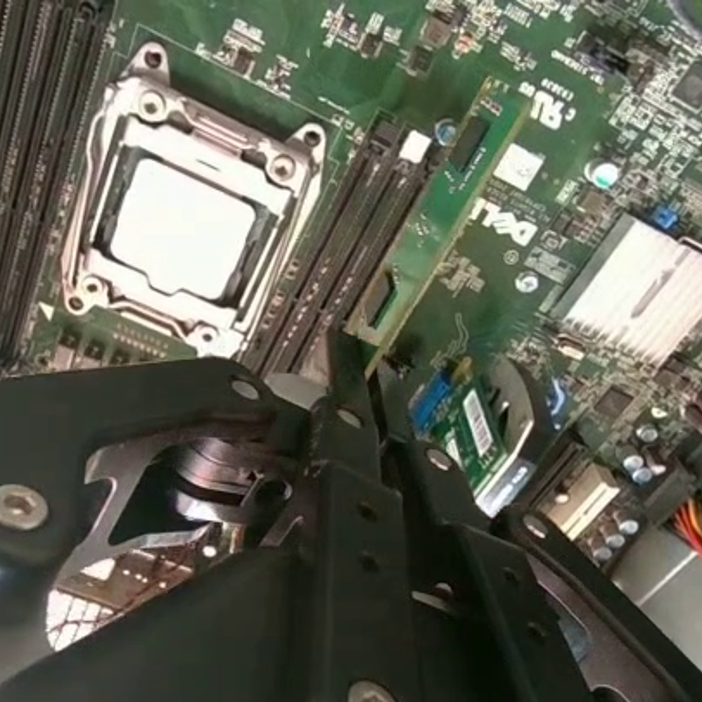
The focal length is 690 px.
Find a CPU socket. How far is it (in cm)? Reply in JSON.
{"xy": [196, 203], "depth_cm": 23.4}
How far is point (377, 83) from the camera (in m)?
0.22
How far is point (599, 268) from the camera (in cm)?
23.6
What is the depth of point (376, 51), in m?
0.21
